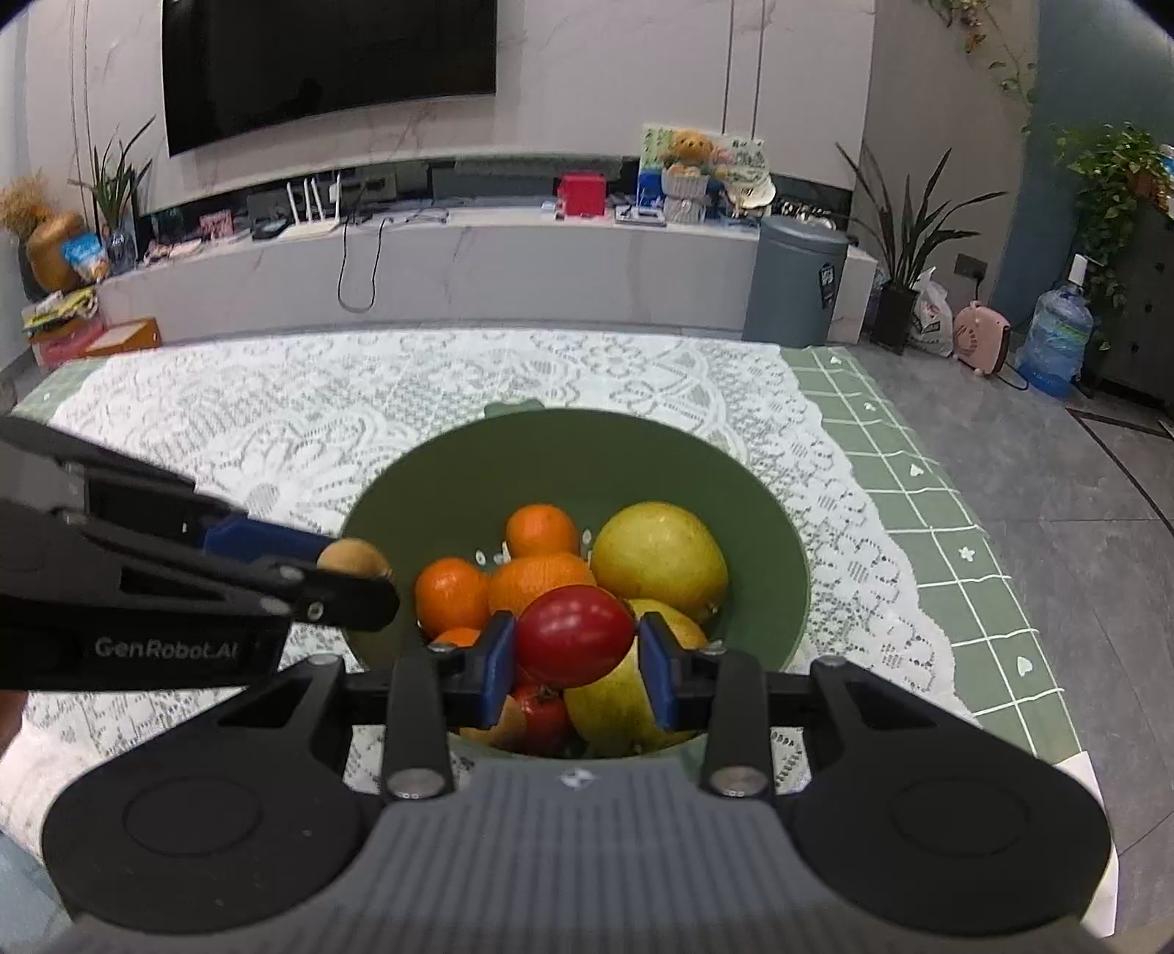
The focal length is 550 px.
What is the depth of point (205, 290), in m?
1.48
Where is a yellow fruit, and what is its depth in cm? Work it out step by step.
Position in the image: (654, 551)
Edges: (598, 535), (728, 577)
Size in pixels = √((728 − 598)² + (577 − 535)²) = 137 px
Actual size ≈ 6.6 cm
Distance = focal length × actual size ÷ size in pixels = 550 × 6.6 ÷ 137 = 26.5 cm
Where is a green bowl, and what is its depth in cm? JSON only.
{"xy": [450, 494], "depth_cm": 28.4}
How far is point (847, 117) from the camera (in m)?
1.35
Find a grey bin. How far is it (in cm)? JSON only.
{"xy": [800, 260], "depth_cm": 123.5}
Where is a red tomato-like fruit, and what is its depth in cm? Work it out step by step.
Position in the image: (572, 634)
Edges: (575, 585), (575, 687)
Size in pixels = 687 − 585 = 102 px
Actual size ≈ 2.7 cm
Distance = focal length × actual size ÷ size in pixels = 550 × 2.7 ÷ 102 = 14.6 cm
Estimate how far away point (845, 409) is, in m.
0.48
